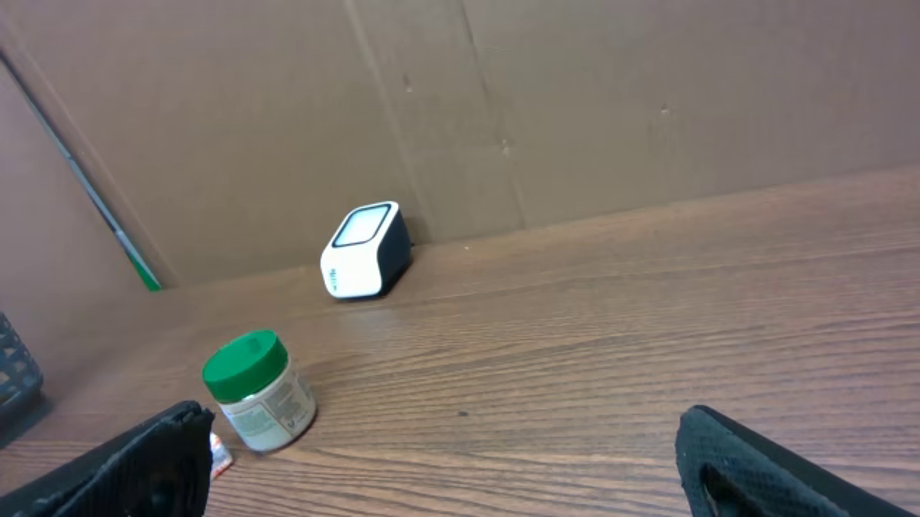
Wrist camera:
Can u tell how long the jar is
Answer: roughly 101 mm
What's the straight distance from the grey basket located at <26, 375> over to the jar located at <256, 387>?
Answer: roughly 446 mm
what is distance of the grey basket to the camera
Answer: roughly 587 mm
